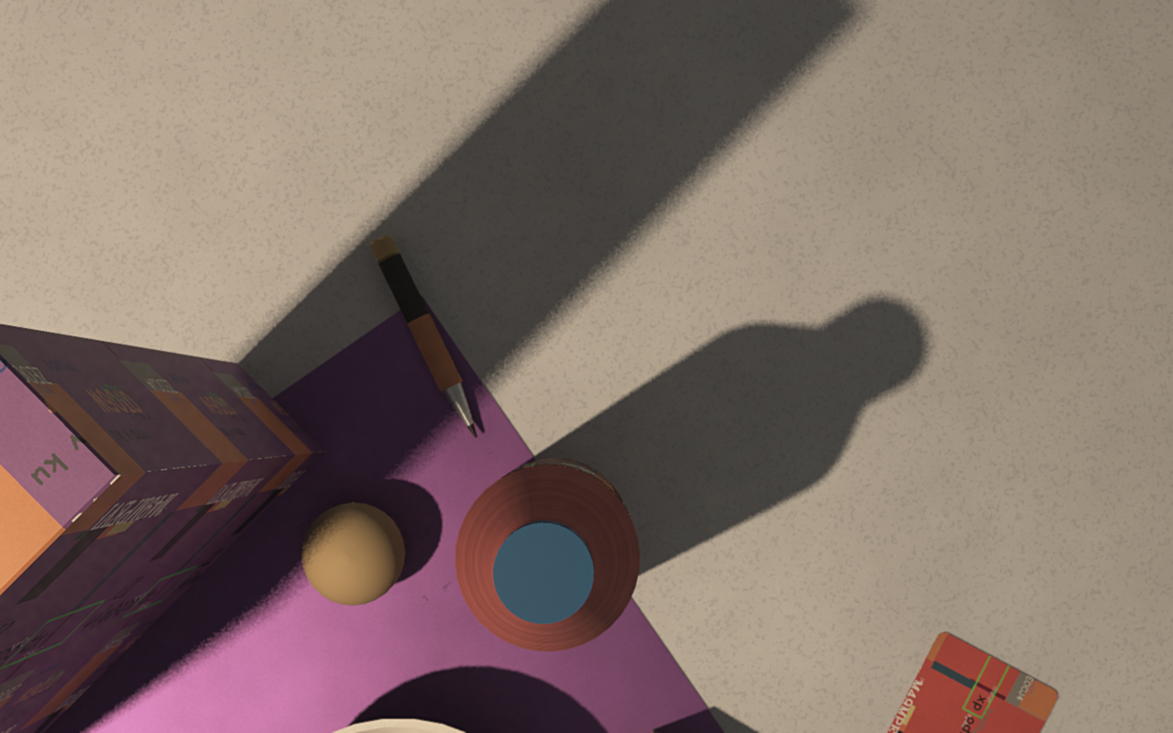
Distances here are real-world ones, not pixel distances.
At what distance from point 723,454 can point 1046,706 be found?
0.539 ft

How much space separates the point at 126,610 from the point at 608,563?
0.17 metres

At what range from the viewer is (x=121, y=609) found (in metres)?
0.56

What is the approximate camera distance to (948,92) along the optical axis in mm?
675

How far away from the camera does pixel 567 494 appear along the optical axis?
532 mm

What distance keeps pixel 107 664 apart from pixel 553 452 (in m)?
0.20

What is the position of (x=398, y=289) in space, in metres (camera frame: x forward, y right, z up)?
(0.662, -0.075, 0.031)

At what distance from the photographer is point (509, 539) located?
49.3cm

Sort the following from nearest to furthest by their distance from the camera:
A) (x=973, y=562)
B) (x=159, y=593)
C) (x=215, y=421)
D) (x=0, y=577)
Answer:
(x=0, y=577) → (x=215, y=421) → (x=159, y=593) → (x=973, y=562)

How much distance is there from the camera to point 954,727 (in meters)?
0.67

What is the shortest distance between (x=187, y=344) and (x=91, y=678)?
136mm

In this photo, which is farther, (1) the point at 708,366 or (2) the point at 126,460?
(1) the point at 708,366

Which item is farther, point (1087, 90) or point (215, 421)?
point (1087, 90)

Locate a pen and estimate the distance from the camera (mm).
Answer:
[422,326], 661 mm

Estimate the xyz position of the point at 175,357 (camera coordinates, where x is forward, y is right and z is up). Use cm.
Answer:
(56.1, -13.9, 0.3)

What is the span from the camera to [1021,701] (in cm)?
66.6

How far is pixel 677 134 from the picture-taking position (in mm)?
674

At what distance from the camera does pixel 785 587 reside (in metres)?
0.67
